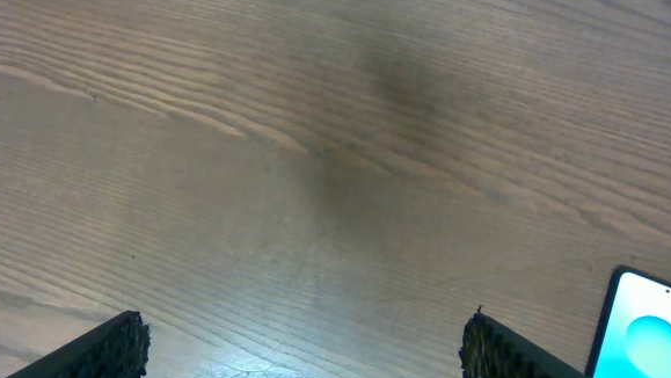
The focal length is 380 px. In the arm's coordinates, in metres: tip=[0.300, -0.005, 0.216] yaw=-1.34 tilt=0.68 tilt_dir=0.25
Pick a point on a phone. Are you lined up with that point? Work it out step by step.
Phone: at (631, 366)
Going straight down, the gripper lands at: (309, 301)
Error right in the picture ≈ 0.250 m
Error up in the picture ≈ -0.046 m
Picture right, in the arm's axes = (cos(yaw), sin(yaw)) = (cos(-1.34), sin(-1.34)) = (0.229, -0.973)
Picture up, in the arm's axes = (-sin(yaw), cos(yaw)) = (0.973, 0.229)
Move = error right * picture right + error up * picture up = 0.250 * (0.229, -0.973) + (-0.046) * (0.973, 0.229) = (0.012, -0.254) m
Target = tip + move = (0.300, -0.005) + (0.012, -0.254) = (0.312, -0.259) m
Length of the move = sqrt(0.012^2 + (-0.254)^2) = 0.254 m
Lined up (within 0.02 m)? 0.254 >= 0.02, so no
